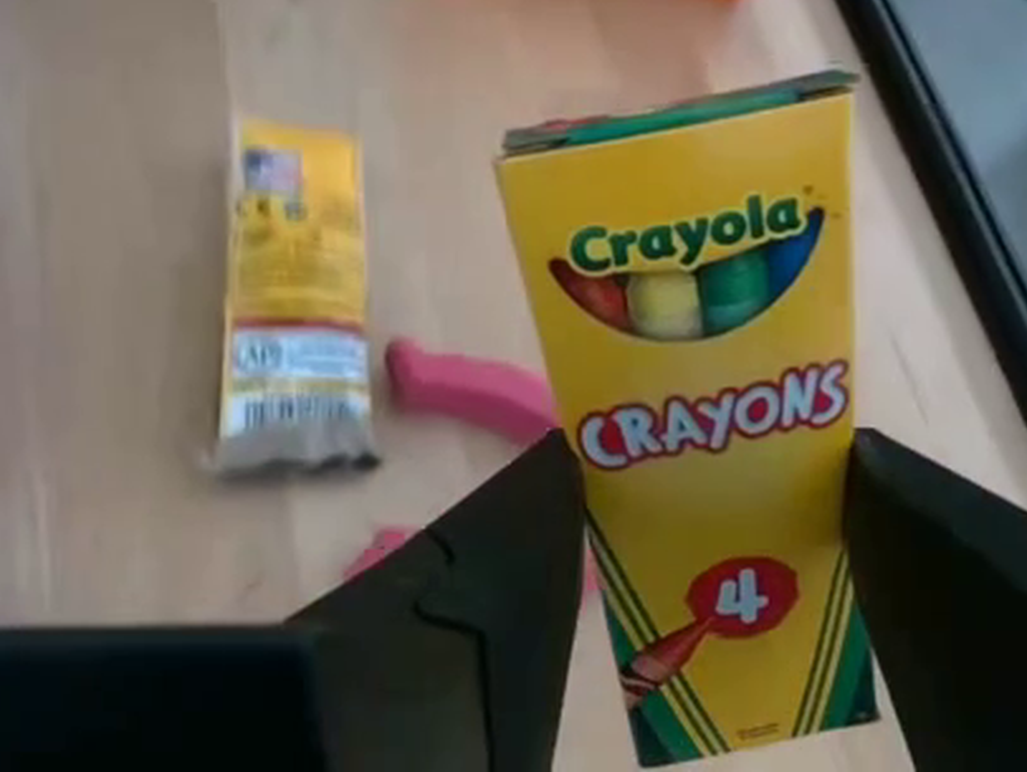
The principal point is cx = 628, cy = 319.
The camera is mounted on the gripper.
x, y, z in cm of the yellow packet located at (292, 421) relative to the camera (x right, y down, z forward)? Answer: (-8.0, 2.4, 19.1)
